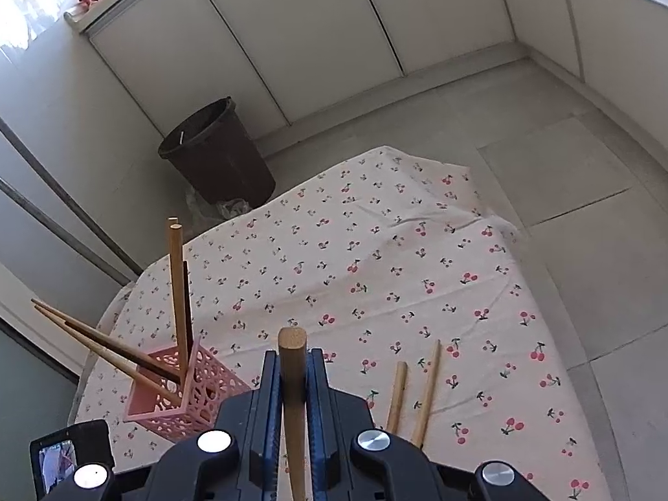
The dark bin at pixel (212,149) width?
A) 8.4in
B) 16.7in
A

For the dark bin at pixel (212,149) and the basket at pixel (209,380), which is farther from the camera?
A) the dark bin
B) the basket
A

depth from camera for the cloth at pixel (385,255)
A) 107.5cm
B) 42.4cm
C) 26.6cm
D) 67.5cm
B

